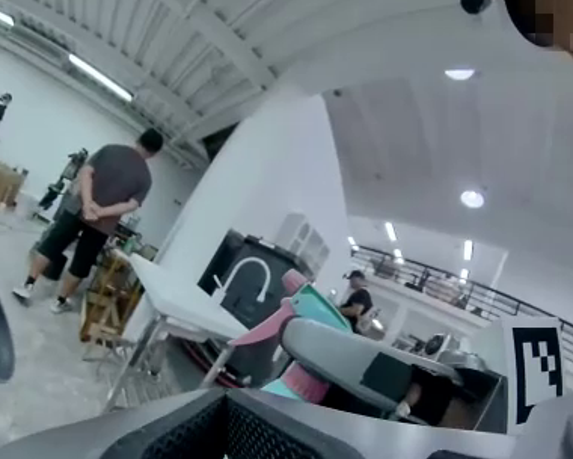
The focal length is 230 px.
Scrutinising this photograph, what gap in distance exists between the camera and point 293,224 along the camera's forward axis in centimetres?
313.3

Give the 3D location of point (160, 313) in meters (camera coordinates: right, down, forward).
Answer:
(-0.421, 0.279, 0.654)

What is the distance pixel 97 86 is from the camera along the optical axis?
9.027 ft

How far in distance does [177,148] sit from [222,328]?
3.99 meters

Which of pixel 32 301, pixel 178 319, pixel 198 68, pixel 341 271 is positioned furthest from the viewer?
pixel 341 271

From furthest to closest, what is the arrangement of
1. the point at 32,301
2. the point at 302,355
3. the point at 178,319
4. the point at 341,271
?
the point at 341,271, the point at 32,301, the point at 178,319, the point at 302,355

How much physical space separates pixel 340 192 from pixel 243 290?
10.224ft

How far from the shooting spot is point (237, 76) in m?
2.36

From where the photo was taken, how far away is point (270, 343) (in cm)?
147.0

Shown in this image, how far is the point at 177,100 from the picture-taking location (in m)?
3.00

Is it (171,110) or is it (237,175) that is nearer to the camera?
(237,175)

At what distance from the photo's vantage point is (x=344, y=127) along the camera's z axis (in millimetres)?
6365

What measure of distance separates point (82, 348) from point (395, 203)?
7.69 m

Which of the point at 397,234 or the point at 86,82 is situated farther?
the point at 397,234

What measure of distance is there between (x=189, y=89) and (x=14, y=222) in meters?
3.17

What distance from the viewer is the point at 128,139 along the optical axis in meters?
3.54

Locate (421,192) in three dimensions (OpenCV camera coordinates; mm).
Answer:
(3812, -1123, 6486)

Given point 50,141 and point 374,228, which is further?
point 374,228

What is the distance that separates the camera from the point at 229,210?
1594 millimetres

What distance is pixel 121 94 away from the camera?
2.63 metres

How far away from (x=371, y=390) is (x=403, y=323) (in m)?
6.31

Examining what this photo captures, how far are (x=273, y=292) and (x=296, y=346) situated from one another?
1.39 m

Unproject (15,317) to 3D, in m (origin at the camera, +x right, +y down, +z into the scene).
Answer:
(-1.656, 0.472, 0.705)
